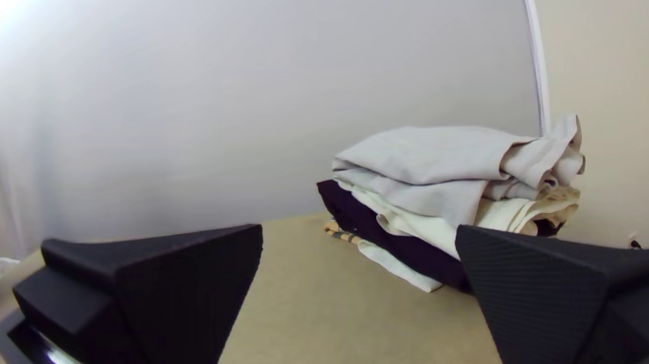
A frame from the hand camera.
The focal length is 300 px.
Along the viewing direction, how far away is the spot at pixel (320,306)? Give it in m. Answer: 0.306 m.
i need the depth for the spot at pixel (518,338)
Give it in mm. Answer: 59 mm.
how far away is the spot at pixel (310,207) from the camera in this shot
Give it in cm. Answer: 66.9 cm.
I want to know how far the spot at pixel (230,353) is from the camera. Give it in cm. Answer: 25.3 cm.
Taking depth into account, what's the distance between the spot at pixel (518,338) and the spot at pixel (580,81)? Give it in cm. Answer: 67.9 cm.
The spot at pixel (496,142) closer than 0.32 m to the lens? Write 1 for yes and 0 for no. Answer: 1
